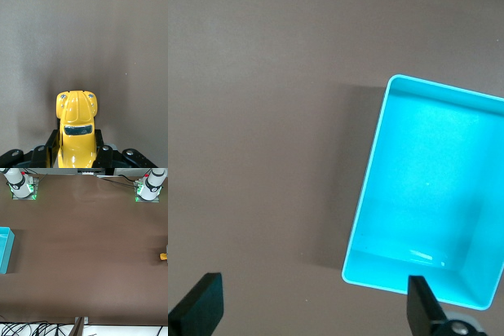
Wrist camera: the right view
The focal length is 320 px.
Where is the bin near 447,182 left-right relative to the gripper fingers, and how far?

Measured left/right from the fingertips, the bin near 447,182 sits 209 mm right.

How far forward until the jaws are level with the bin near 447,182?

Moving straight along its axis, the tool tip reaches the level of the bin near 447,182 after 395 mm.

